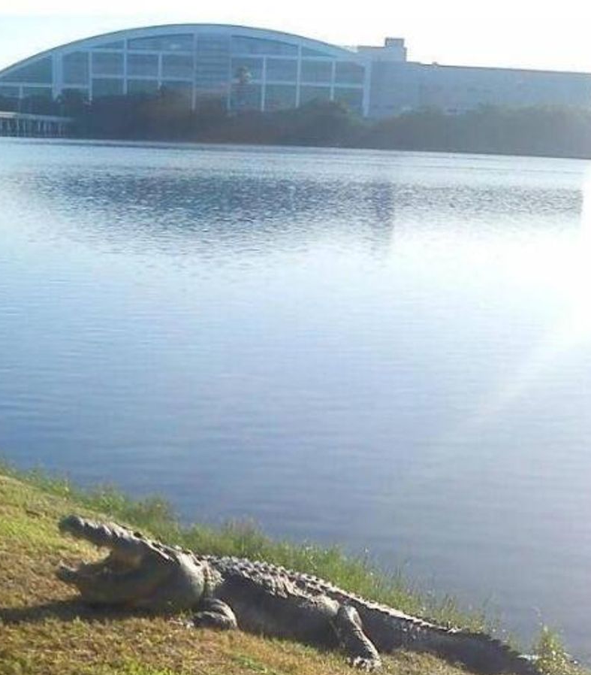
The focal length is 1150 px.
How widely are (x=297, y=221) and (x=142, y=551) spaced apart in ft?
103

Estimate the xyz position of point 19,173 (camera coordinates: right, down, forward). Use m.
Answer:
(-12.50, -7.44, 52.27)

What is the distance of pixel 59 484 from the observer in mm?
11277

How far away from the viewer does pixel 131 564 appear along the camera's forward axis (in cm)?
594

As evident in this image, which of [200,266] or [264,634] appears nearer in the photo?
[264,634]

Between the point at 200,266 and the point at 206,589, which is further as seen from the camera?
the point at 200,266

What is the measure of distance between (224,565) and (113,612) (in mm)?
1248

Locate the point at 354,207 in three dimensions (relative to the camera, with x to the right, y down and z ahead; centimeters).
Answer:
(220, -480, 4272)

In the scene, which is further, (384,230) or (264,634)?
(384,230)

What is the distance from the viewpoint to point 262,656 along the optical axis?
5808 mm

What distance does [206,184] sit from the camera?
4913 cm

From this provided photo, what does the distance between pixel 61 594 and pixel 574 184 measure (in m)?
62.2

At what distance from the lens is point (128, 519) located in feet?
34.2

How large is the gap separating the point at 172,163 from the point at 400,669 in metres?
59.4

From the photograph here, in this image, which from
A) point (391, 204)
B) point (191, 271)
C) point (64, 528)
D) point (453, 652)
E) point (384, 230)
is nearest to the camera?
point (64, 528)

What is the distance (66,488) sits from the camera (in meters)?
11.2

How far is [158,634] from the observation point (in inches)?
220

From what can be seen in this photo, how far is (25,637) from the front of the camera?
5.05 meters

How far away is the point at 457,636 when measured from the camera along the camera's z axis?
25.8ft

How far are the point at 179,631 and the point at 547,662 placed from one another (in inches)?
133

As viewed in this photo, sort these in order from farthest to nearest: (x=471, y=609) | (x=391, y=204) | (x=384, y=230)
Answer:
(x=391, y=204), (x=384, y=230), (x=471, y=609)

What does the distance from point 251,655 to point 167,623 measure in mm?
471

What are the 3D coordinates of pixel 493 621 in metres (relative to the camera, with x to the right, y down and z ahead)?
(1.67, 2.39, 9.73)
